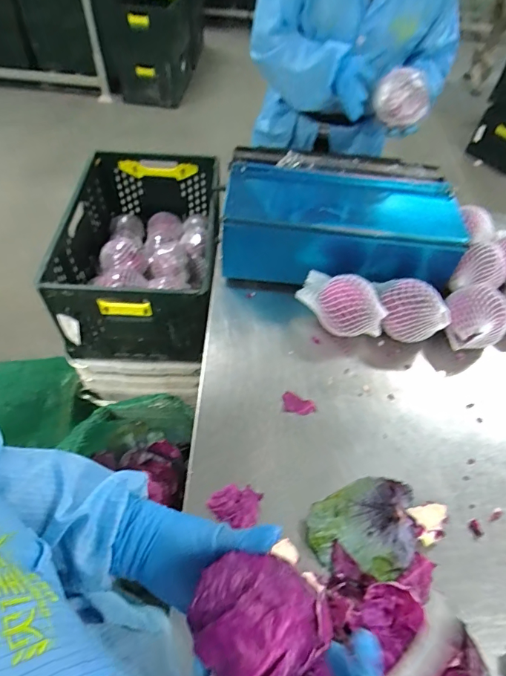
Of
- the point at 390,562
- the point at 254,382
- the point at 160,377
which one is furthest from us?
the point at 160,377

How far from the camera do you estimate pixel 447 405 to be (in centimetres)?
79.3

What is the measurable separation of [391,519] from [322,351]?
32.8 centimetres

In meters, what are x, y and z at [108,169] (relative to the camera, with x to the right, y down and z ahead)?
(-0.454, -0.529, 1.303)

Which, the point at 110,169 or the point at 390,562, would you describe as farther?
the point at 110,169

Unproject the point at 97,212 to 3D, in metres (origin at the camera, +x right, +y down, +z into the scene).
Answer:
(-0.505, -0.406, 1.345)

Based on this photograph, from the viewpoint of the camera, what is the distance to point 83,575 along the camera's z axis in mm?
342

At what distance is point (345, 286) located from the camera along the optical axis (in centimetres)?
80.6

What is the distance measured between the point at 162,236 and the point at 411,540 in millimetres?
1115

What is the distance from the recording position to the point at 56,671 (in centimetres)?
20.6

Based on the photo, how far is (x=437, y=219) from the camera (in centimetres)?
85.7

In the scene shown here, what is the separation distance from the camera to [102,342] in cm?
111.5

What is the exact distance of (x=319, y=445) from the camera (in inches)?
28.46

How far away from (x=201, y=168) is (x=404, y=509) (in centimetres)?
113.2

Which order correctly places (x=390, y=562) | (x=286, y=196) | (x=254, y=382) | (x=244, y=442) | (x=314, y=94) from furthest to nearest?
(x=314, y=94) → (x=286, y=196) → (x=254, y=382) → (x=244, y=442) → (x=390, y=562)

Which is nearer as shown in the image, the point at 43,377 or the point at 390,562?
the point at 390,562

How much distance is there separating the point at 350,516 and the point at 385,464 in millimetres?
116

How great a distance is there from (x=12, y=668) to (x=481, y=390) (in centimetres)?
85.1

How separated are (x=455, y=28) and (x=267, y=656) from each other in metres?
1.415

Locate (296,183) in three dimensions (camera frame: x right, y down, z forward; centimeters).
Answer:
(9.7, -34.3, 92.2)

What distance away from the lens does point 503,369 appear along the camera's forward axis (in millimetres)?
870

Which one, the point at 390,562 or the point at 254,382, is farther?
the point at 254,382

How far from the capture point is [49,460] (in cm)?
38.5
